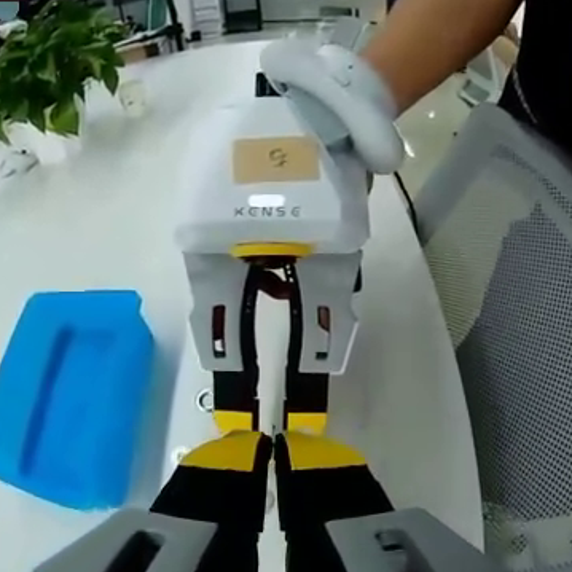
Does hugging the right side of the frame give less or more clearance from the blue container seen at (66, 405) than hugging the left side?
more
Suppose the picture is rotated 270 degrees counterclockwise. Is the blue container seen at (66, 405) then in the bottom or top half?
top
